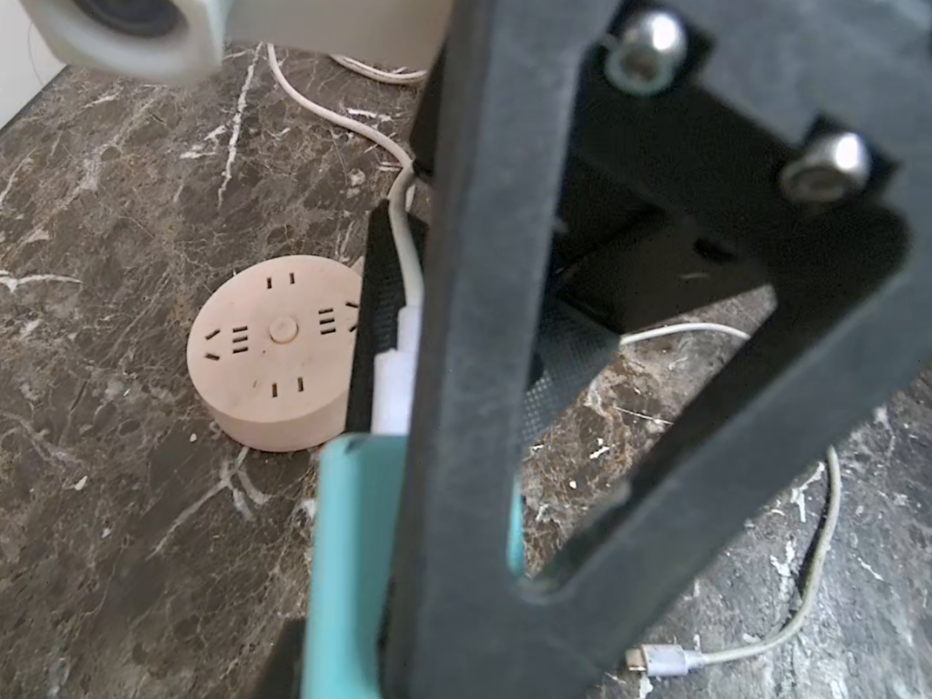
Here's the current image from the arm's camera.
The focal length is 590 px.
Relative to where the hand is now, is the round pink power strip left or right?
Left
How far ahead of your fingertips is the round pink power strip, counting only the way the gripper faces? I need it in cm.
Approximately 20.3 centimetres
